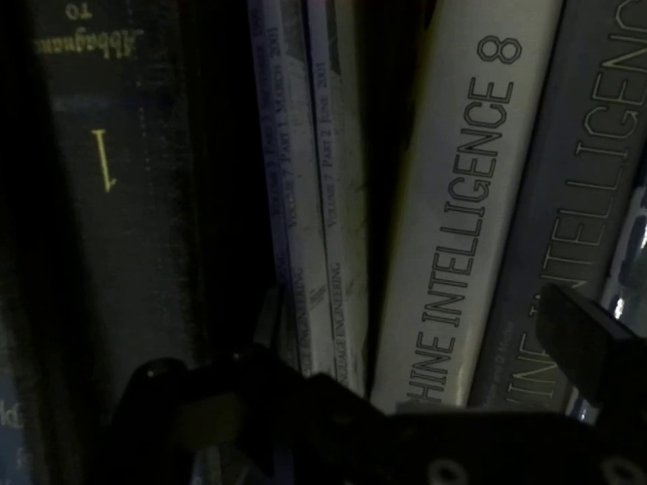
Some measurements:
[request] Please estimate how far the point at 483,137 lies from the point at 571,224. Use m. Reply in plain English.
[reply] Around 0.05 meters.
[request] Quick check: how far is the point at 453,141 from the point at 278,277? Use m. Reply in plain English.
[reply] Somewhere around 0.08 meters.
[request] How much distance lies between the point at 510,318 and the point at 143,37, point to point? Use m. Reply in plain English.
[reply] About 0.16 meters, straight-line.
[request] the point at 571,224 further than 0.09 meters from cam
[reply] yes
